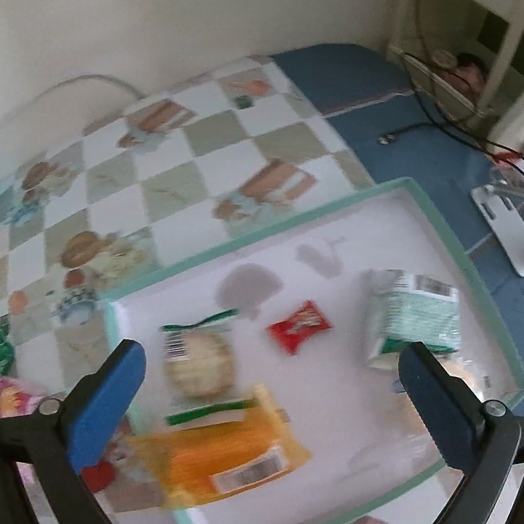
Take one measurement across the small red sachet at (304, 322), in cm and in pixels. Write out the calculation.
Real span ≈ 4.2 cm
Edge pixels: (277, 343), (320, 311)
Span in the image = sqrt((320 - 277)^2 + (343 - 311)^2) = 54 px
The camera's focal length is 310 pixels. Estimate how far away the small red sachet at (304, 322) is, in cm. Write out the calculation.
Distance from the camera = focal length * real span / span in the image = 310 * 4.2 / 54 = 24.1 cm
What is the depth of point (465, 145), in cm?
31.9
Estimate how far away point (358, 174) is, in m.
0.299
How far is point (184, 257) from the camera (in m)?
0.266
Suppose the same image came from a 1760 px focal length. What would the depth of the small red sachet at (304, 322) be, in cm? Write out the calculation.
Distance from the camera = focal length * real span / span in the image = 1760 * 4.2 / 54 = 136.9 cm
